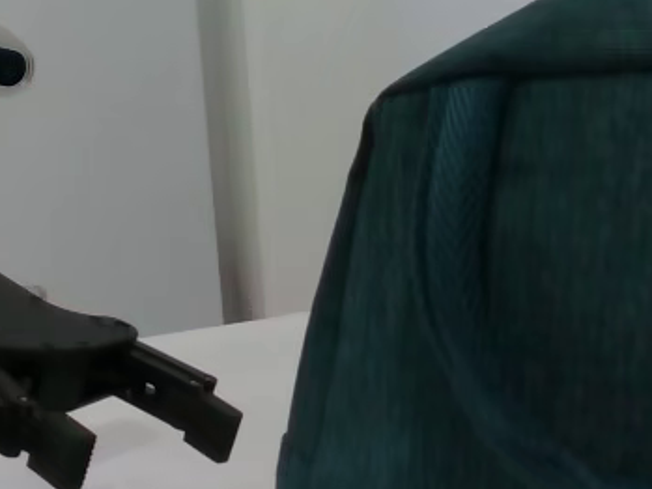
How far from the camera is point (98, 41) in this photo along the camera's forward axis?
1.385 meters

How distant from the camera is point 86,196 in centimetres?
142.6

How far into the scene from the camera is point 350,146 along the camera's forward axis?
1.121 meters

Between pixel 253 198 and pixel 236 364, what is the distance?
0.661m

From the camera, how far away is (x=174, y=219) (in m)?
1.445

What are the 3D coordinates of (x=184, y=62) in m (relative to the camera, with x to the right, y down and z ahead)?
(-0.178, -0.229, 1.401)

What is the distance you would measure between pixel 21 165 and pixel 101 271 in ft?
0.560

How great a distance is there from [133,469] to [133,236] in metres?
0.903

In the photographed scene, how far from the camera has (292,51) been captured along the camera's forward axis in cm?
120.6

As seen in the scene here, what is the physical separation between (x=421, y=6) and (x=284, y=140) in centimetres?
32.7

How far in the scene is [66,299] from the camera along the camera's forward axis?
1.449m

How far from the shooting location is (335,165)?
1158mm

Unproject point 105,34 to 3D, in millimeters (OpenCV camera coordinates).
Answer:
(-274, -261, 1383)

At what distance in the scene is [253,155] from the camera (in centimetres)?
134.3

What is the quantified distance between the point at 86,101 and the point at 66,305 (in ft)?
0.864

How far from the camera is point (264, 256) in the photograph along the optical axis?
1.359m

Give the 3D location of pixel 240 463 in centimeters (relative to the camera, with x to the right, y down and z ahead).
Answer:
(-4.3, 10.8, 56.4)

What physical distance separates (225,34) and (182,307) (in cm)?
36.1
